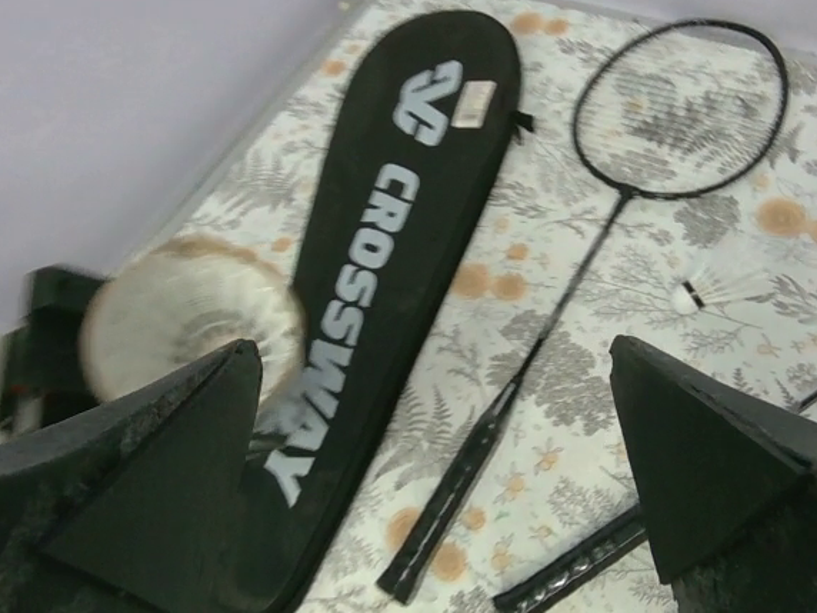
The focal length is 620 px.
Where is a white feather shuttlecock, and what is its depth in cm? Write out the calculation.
Pixel: (727, 276)
Edges: (682, 280), (763, 260)
Span in the image = √((763 - 682)² + (280 - 260)²) = 83 px
Real span ≈ 7.0 cm
Distance from the camera = focal length · real span / span in the image = 620 · 7.0 / 83 = 52.3 cm
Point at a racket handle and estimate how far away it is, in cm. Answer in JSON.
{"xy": [619, 537], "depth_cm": 45.2}
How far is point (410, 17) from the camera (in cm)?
77.9
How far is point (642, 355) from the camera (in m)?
0.127
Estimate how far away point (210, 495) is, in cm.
11.7
